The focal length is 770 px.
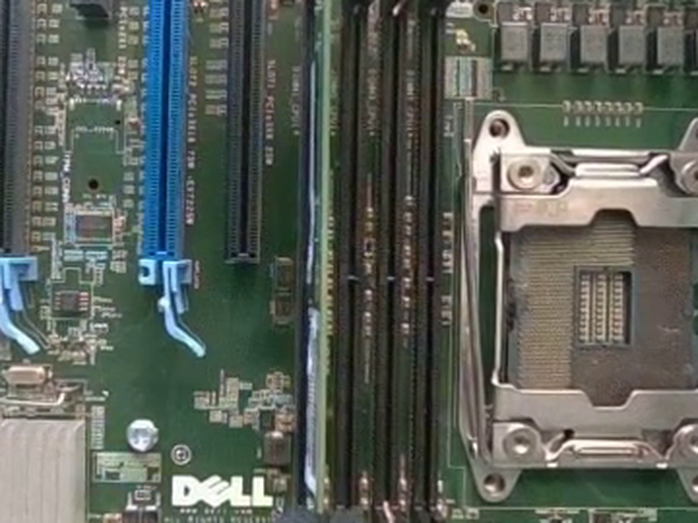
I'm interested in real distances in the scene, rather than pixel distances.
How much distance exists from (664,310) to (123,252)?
0.145 meters

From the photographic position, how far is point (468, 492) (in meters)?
0.208

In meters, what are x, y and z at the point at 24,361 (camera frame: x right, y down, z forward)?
(-0.086, 0.027, 0.195)

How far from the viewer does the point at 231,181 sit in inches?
7.78

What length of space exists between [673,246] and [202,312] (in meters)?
0.127

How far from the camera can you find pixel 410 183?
0.204 m

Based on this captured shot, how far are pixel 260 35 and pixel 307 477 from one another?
11.6 cm

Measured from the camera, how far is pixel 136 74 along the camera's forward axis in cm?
19.9

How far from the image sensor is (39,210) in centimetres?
19.6

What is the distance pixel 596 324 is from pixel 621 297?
0.033 feet

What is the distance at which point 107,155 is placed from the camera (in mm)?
198

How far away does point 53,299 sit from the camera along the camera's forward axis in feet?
0.644

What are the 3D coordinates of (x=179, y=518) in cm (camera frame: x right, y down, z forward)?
(-4.5, 6.8, 20.0)

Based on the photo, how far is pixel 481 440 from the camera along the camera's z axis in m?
0.205
